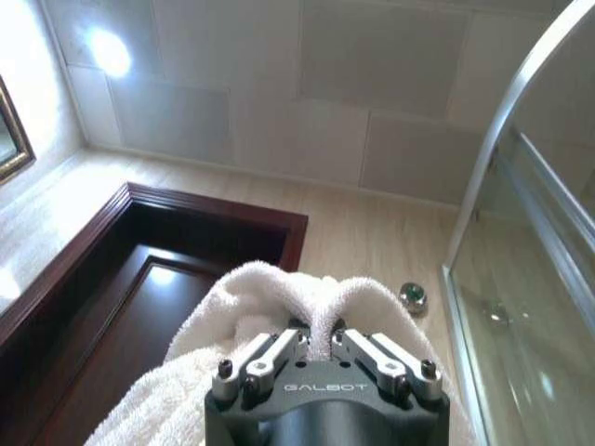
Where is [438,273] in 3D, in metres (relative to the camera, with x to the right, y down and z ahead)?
(0.487, 0.123, 1.064)

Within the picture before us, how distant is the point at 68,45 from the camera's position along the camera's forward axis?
56.31 inches

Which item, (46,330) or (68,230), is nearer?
(46,330)

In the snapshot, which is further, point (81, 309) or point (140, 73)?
point (140, 73)

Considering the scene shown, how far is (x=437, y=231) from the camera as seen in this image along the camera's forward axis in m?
1.214

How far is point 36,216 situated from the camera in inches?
48.48

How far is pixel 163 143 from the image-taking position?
1.535 metres

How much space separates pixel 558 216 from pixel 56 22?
6.331 feet

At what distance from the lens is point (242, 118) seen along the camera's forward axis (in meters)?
1.363

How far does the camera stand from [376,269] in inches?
42.03

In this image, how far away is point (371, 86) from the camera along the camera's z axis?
116.2cm

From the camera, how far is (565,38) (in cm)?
67.0

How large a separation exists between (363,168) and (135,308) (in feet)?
3.186

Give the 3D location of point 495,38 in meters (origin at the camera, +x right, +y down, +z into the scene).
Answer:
(0.649, -0.469, 1.005)

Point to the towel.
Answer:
(270, 297)

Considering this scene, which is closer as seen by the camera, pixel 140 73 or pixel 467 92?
pixel 467 92

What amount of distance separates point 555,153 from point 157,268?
151.3 cm

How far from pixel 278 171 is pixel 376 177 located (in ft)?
1.474

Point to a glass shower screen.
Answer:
[539, 280]
